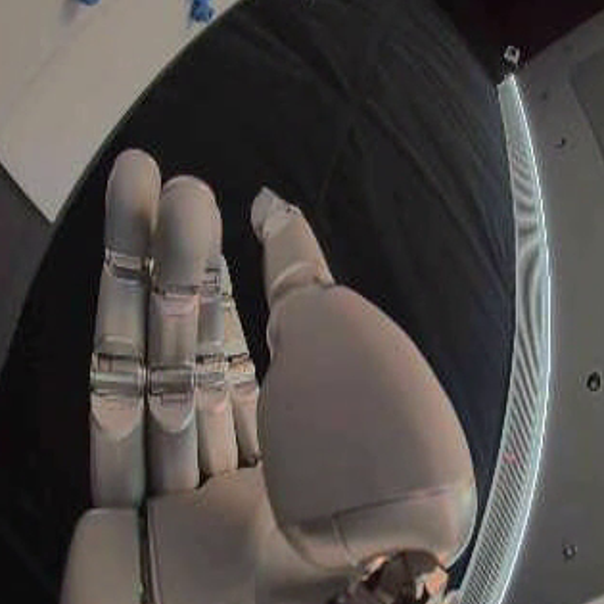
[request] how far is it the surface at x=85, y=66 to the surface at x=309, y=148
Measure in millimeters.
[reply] 632 mm
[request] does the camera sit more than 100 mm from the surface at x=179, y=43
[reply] yes
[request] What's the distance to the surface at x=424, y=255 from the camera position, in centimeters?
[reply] 85.5 cm
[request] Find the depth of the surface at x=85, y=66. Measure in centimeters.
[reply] 11.9 cm
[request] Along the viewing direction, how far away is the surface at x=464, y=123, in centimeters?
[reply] 121.8 cm
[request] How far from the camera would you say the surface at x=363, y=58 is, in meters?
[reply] 0.877 m
